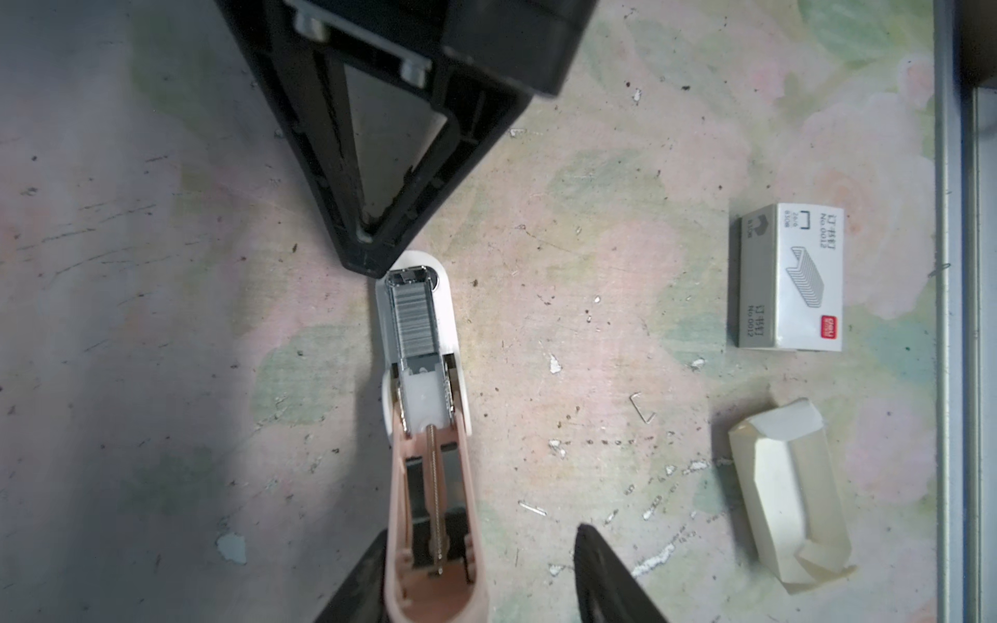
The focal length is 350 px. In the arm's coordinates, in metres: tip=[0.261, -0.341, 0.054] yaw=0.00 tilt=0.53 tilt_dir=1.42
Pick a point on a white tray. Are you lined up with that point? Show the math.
White tray: pixel (787, 496)
Where the gripper would land: (472, 484)
Gap right in the image ≈ 0.137 m
Gap up in the image ≈ -0.010 m
Image right, in the arm's axes = (cos(yaw), sin(yaw)) = (cos(0.00), sin(0.00)) = (1.000, 0.000)
Image up, in the arm's axes = (-sin(yaw), cos(yaw)) = (0.000, 1.000)
Move = gap right × image right + gap up × image up = 0.137 × (1.000, 0.000) + (-0.010) × (0.000, 1.000) = (0.137, -0.010) m
Goal = tip + move = (0.261, -0.341) + (0.137, -0.010) = (0.398, -0.351) m
Length of the move = √(0.137² + (-0.010)²) = 0.137 m
Lined up (within 0.02 m)? 0.137 ≥ 0.02, so no
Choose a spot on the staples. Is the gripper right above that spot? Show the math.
Staples: pixel (413, 323)
Where the gripper would land: (472, 484)
Gap right in the image ≈ -0.022 m
Gap up in the image ≈ 0.057 m
Image right, in the arm's axes = (cos(yaw), sin(yaw)) = (cos(0.00), sin(0.00)) = (1.000, 0.000)
Image up, in the arm's axes = (-sin(yaw), cos(yaw)) = (0.000, 1.000)
Move = gap right × image right + gap up × image up = -0.022 × (1.000, 0.000) + 0.057 × (0.000, 1.000) = (-0.022, 0.057) m
Goal = tip + move = (0.261, -0.341) + (-0.022, 0.057) = (0.239, -0.284) m
Length of the move = √((-0.022)² + 0.057²) = 0.061 m
Lined up (within 0.02 m)? 0.061 ≥ 0.02, so no
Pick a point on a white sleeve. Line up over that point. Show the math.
White sleeve: pixel (787, 280)
Where the gripper would land: (472, 484)
Gap right in the image ≈ 0.123 m
Gap up in the image ≈ 0.074 m
Image right, in the arm's axes = (cos(yaw), sin(yaw)) = (cos(0.00), sin(0.00)) = (1.000, 0.000)
Image up, in the arm's axes = (-sin(yaw), cos(yaw)) = (0.000, 1.000)
Move = gap right × image right + gap up × image up = 0.123 × (1.000, 0.000) + 0.074 × (0.000, 1.000) = (0.123, 0.074) m
Goal = tip + move = (0.261, -0.341) + (0.123, 0.074) = (0.384, -0.267) m
Length of the move = √(0.123² + 0.074²) = 0.144 m
Lined up already (within 0.02 m)? 0.144 ≥ 0.02, so no
